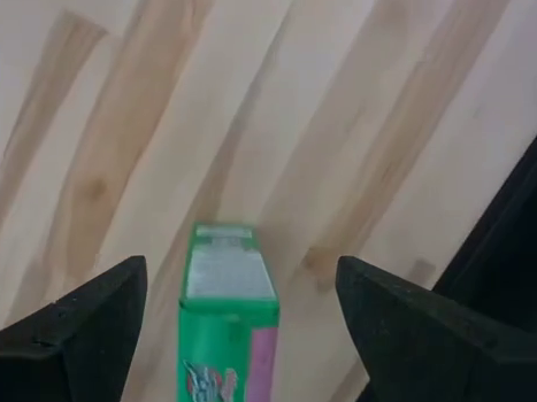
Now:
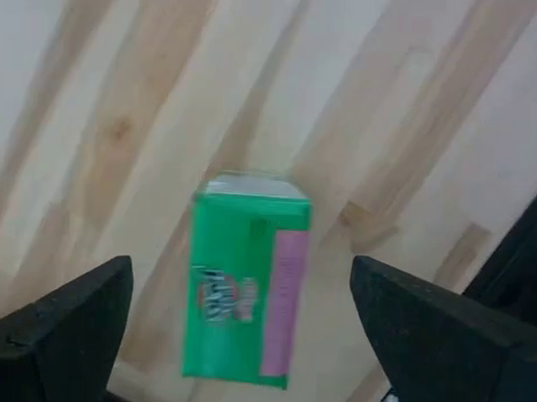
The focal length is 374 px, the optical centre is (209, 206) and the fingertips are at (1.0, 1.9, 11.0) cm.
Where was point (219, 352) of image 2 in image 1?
out of view
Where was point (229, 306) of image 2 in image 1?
[214, 392]
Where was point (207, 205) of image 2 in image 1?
[189, 308]
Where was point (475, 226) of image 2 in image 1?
[422, 261]
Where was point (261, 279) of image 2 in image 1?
[240, 369]
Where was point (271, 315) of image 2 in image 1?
[251, 397]
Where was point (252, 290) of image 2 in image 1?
[233, 377]
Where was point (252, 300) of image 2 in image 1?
[233, 386]
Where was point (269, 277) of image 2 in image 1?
[247, 367]
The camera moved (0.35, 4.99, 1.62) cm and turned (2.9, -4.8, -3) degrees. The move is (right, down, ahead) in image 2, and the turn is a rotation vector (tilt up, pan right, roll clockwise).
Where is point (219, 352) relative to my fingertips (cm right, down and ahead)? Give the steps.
Same point in image 1: out of view, so can't triangulate
Depth by eye ≈ 13.9 cm
Right of the camera = (x − centre x) × depth / focal length = (219 − 209) × 13.9 / 374 = 0.4 cm
Down from the camera = (y − centre y) × depth / focal length = (352 − 206) × 13.9 / 374 = 5.4 cm
From the fingertips = (right, down, depth) − fingertips = (0.4, 5.4, 13.9) − (1.0, 1.9, 11.0) = (-0.6, 3.5, 2.9) cm
If I closed now, would that point be between the fingertips? no
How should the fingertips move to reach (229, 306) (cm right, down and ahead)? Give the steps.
Same point in image 1: (214, 392)
Lens distortion: small
Without the rotation = (214, 392) rotated by (-2.9, 4.8, 3) degrees = (235, 418)
Shift in y = 418 − 306 = 112 px
Pixels from centre = 418 − 206 = 212 px
Depth = (focal length × move down − pixels from centre × move ahead) / shift = (374 × 4.99 − 212 × 1.62) / 112 = (1866.26 − 343.44) / 112 = 1522.82 / 112 = 13.6 cm
Right of the camera = (x − centre x) × depth / focal length = (229 − 209) × 13.6 / 374 = 0.7 cm
Down from the camera = (y − centre y) × depth / focal length = (306 − 206) × 13.6 / 374 = 3.6 cm
From the fingertips = (right, down, depth) − fingertips = (0.7, 3.6, 13.6) − (1.0, 1.9, 11.0) = (-0.3, 1.7, 2.6) cm
If I closed now, would that point be between the fingertips? no
